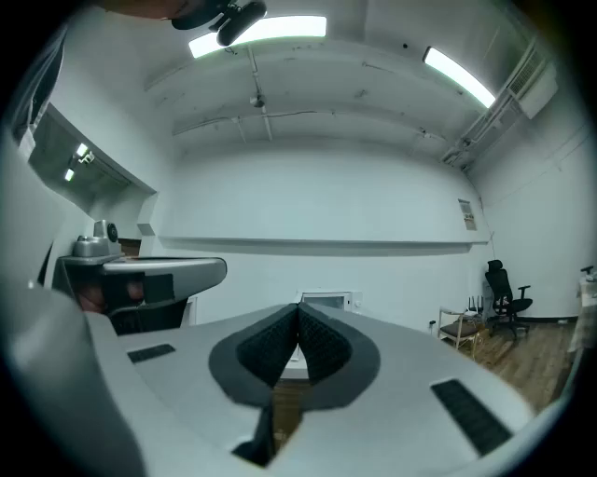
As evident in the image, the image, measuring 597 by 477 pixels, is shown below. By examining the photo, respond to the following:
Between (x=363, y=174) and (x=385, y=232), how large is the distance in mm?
777

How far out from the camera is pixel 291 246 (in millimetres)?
1548

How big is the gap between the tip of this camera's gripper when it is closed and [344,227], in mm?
1414

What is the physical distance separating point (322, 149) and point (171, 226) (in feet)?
7.59

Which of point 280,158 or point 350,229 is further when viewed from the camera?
point 280,158

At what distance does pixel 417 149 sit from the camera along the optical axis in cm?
166.7

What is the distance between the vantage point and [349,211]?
1476 mm

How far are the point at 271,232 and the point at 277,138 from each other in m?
1.46

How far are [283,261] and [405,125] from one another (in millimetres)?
2359

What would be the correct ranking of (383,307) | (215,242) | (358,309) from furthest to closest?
(215,242), (383,307), (358,309)

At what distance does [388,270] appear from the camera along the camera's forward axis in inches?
56.17

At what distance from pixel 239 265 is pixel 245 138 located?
184.3 cm

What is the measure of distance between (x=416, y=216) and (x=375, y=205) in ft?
1.89

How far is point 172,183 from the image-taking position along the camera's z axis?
1710 mm

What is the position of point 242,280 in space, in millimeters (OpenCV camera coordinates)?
(-641, 480, 1476)

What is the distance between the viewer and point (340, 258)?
1491 mm

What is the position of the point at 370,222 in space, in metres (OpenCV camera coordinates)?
(0.776, -0.173, 1.433)

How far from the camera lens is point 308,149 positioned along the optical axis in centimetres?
172.8

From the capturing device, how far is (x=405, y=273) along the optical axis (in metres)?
1.41

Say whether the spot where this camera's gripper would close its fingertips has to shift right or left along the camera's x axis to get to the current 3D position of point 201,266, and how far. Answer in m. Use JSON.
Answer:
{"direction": "left", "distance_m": 0.075}

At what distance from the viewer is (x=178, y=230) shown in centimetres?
150.2

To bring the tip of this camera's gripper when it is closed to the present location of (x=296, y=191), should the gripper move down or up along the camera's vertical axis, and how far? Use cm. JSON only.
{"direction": "up", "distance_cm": 58.6}

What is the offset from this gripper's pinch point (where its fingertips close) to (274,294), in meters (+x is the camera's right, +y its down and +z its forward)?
(-0.256, 0.553, 1.320)

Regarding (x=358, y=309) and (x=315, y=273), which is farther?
(x=315, y=273)

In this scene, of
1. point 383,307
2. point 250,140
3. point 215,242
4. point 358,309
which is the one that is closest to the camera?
point 358,309

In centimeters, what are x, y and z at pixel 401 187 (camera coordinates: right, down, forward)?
(132.2, -65.3, 153.6)
